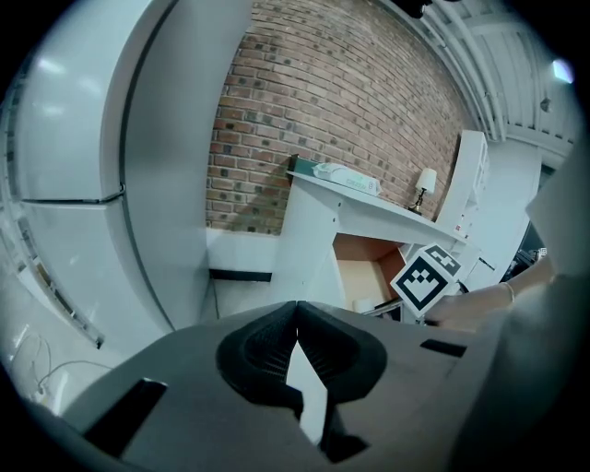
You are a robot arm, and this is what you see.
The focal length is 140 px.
> Which is nearer to the camera, would you say: the spot at (183, 268) or the spot at (363, 114)?
Closer: the spot at (183, 268)
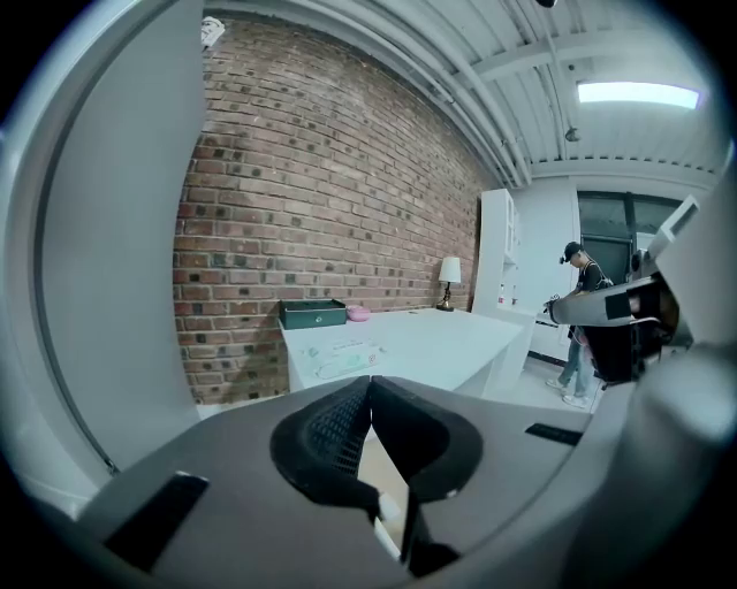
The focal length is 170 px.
> Which is nearer to the camera, would you say: the spot at (304, 281) or the spot at (286, 323)?
Closer: the spot at (286, 323)
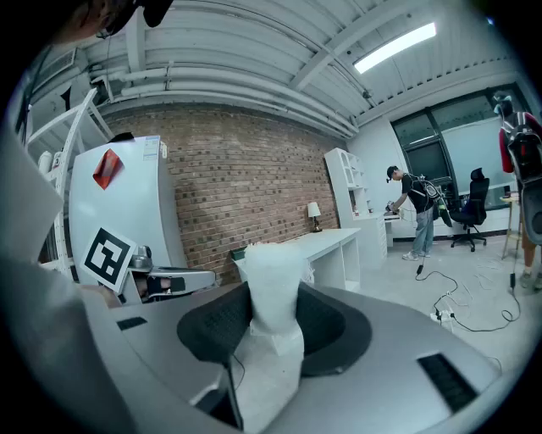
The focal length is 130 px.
> Which is nearer to the camera, would you say: the spot at (195, 246) or the spot at (281, 140)?
Closer: the spot at (195, 246)
